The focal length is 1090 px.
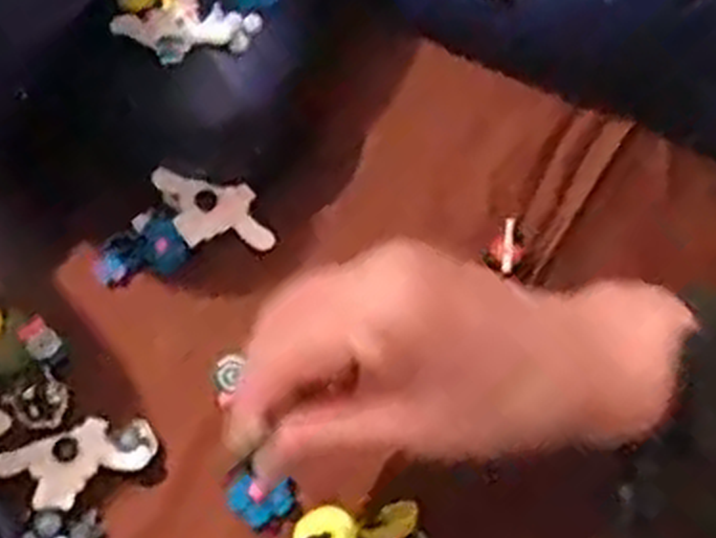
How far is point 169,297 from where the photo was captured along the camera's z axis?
1.583 ft

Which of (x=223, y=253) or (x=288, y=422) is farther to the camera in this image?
(x=223, y=253)

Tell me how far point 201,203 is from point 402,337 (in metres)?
0.18

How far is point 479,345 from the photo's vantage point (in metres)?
0.34

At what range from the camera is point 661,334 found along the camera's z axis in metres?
0.35

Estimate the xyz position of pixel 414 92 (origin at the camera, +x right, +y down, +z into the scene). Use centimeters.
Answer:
(2.7, -8.5, 52.1)

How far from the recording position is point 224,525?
0.42 metres

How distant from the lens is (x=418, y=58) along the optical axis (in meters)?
0.53

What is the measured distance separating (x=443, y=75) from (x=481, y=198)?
7.6cm

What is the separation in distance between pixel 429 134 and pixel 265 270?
3.99 inches

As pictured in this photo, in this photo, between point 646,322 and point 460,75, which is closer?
point 646,322

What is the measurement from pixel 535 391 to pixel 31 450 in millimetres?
217

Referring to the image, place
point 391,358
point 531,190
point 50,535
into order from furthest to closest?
point 531,190
point 50,535
point 391,358

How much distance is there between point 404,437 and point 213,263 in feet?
0.56

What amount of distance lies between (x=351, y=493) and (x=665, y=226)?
0.645ft

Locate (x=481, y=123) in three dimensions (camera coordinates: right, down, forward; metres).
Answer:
(0.058, -0.068, 0.508)

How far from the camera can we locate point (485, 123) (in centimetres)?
50.8

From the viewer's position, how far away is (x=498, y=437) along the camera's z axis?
0.34 meters

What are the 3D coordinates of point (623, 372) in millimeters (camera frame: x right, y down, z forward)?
(83, 32, 341)

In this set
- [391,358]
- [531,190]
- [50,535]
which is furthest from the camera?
[531,190]

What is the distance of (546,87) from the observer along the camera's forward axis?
1.682 ft

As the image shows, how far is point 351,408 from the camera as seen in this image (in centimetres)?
34.7

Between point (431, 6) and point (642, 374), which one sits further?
point (431, 6)
